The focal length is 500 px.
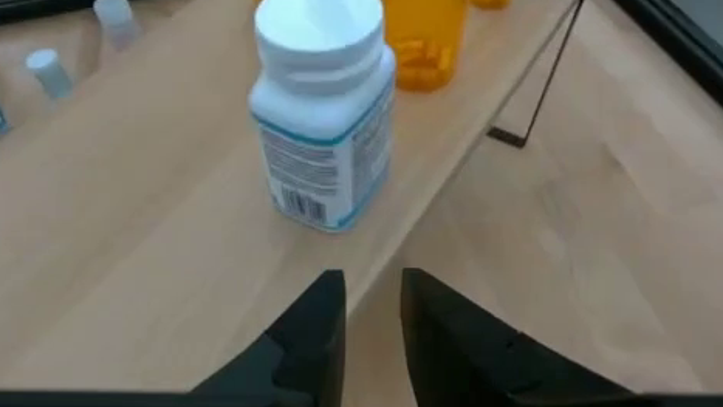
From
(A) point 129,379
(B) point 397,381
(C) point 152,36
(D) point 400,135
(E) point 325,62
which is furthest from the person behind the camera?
(B) point 397,381

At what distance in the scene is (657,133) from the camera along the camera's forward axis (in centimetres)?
42.8

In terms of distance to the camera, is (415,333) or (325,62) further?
(325,62)

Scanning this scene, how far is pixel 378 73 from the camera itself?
16.0cm

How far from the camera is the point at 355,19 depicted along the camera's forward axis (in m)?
0.145

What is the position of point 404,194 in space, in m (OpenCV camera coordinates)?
(0.018, -0.004, 0.211)

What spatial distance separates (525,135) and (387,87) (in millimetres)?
288

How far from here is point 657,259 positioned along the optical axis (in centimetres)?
35.8

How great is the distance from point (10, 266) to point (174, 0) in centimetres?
46.1

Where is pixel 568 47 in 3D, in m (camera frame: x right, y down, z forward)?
(0.199, -0.151, 0.497)

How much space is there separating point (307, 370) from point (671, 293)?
1.157ft

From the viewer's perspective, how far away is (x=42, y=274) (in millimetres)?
188

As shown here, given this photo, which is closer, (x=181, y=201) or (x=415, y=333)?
(x=415, y=333)

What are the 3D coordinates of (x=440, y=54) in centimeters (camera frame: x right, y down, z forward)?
(3.6, -6.9, 23.4)

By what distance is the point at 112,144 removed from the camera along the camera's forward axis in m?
0.229

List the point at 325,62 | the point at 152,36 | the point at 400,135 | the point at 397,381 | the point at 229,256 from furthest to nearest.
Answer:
the point at 397,381 > the point at 152,36 > the point at 400,135 > the point at 229,256 > the point at 325,62

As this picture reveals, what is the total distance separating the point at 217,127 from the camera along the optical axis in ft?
0.774

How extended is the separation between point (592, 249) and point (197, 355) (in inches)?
11.50

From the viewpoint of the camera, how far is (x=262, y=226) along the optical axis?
202 millimetres

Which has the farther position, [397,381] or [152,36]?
[397,381]

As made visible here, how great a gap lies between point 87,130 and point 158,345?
124 mm

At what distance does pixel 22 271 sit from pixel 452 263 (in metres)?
0.261

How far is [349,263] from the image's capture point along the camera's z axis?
0.191 meters
